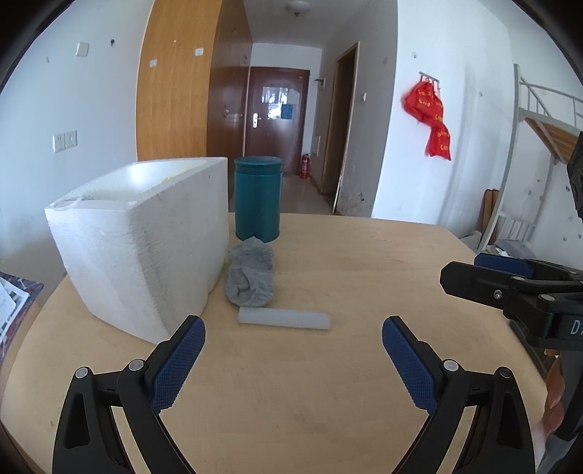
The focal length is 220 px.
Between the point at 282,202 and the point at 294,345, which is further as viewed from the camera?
the point at 282,202

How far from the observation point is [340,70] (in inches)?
82.48

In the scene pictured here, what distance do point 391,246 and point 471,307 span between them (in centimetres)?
21.4

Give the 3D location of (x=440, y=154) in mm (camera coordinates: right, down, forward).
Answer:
(1150, -770, 1341)

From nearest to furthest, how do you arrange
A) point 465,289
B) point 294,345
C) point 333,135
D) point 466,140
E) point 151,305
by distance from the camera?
1. point 465,289
2. point 151,305
3. point 294,345
4. point 466,140
5. point 333,135

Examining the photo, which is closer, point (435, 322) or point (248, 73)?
point (435, 322)

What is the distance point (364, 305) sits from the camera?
290 mm

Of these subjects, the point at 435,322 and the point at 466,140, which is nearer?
the point at 435,322

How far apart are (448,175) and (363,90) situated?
3.596ft

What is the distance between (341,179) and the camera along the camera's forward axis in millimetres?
2304

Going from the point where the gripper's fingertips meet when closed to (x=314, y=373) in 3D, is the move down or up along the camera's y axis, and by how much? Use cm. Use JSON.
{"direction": "down", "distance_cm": 8.5}

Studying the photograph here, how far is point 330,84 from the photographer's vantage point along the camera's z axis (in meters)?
2.465

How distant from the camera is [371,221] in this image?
1.794 ft

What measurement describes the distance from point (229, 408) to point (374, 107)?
2.012 m

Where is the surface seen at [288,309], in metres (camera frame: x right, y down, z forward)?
(-0.005, 0.069, 0.275)

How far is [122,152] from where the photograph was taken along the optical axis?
109.0 cm

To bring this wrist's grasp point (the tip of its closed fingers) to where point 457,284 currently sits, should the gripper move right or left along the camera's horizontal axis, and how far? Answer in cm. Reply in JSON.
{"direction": "right", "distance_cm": 9.2}

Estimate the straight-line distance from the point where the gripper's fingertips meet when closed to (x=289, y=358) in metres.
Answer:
0.112

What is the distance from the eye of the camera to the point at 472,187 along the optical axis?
1612 millimetres

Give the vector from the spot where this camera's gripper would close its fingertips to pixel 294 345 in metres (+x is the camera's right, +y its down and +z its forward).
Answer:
(0.003, 0.065, 0.099)

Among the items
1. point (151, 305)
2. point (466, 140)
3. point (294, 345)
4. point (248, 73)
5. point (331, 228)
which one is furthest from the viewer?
point (248, 73)

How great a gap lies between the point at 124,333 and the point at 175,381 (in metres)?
0.211

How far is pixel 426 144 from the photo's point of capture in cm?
138.0

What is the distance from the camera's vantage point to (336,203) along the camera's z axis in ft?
8.191

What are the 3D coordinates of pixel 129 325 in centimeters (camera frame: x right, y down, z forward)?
(-18.3, 8.0, 19.3)

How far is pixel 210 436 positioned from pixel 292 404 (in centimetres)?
8.2

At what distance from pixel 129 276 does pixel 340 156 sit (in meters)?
3.017
